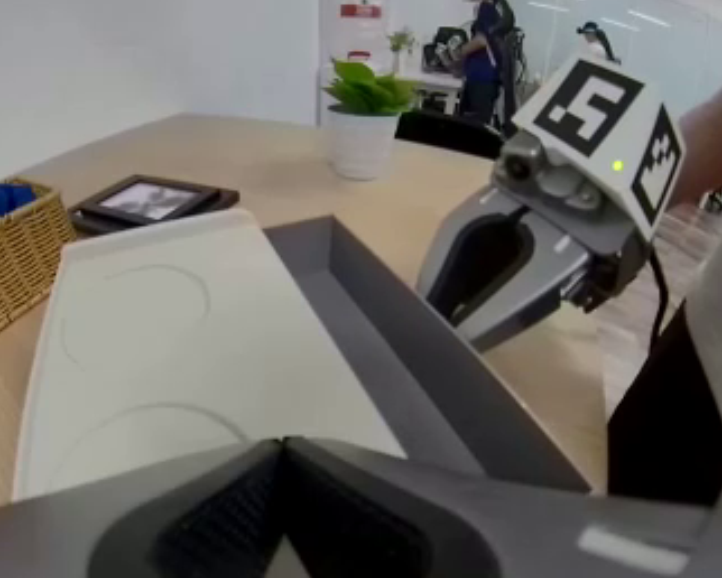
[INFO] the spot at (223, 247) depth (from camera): 20.5 cm
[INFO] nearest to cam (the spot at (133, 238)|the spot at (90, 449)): the spot at (90, 449)
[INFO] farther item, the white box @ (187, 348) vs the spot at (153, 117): the spot at (153, 117)
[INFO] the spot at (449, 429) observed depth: 21.9 cm
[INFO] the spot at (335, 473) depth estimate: 8.9 cm
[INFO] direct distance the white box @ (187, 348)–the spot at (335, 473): 9.4 cm
